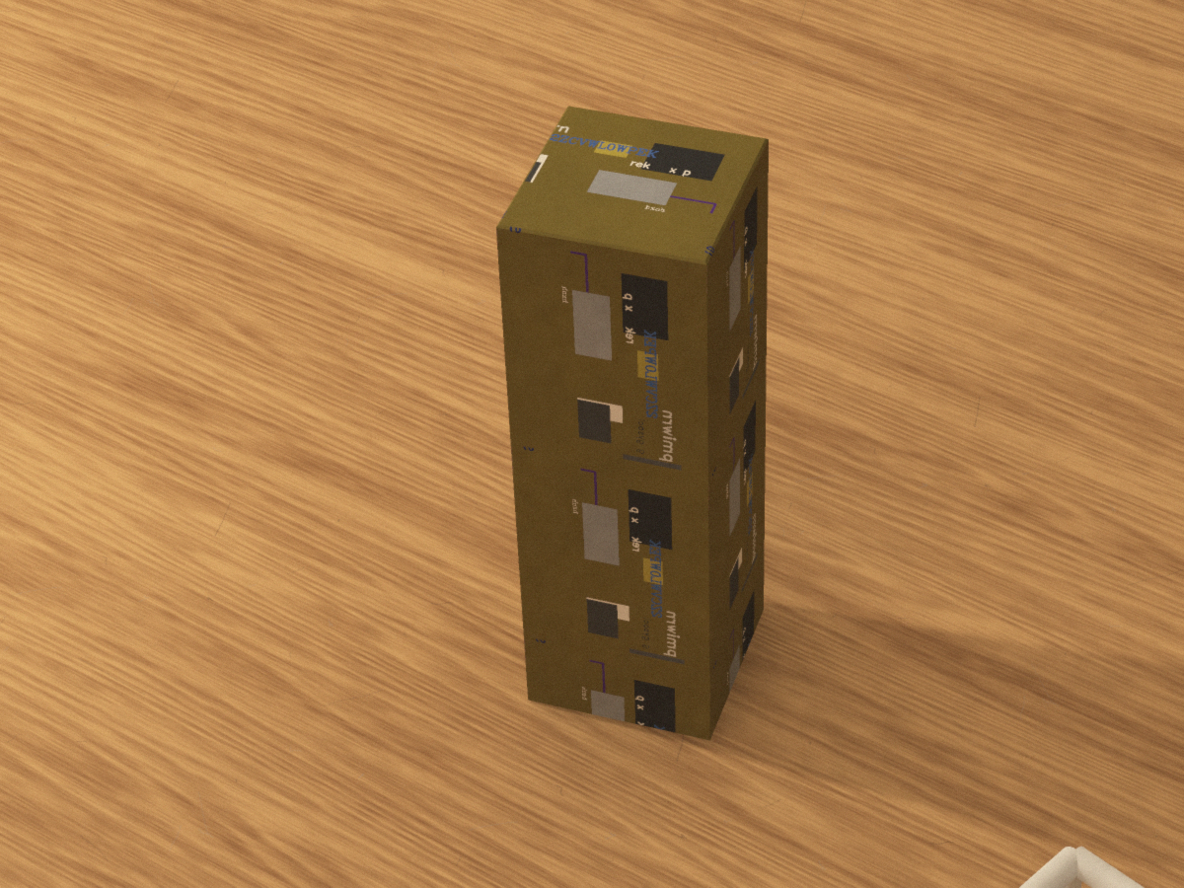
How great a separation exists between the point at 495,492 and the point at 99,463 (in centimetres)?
15.7

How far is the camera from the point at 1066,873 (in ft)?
2.73

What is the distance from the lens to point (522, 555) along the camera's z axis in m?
0.95

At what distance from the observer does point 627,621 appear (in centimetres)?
95.8

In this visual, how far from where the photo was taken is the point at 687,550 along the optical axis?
0.93 metres

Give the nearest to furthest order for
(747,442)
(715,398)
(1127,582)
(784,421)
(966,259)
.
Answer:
(715,398), (747,442), (1127,582), (784,421), (966,259)

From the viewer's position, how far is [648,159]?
0.89 meters

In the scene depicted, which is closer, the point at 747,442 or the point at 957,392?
the point at 747,442

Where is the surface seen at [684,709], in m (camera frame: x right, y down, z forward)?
(0.032, 0.092, 0.978)

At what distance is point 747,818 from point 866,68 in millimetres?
456

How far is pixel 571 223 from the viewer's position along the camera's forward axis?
2.833 feet

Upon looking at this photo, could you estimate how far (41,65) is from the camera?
1.32 m

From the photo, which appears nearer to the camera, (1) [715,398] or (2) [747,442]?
(1) [715,398]

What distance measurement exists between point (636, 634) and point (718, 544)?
48 millimetres

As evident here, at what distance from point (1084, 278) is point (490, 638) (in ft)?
1.03

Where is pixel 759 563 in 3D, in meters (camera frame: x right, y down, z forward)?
(0.059, 0.043, 1.008)

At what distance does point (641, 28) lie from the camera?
1.33 m
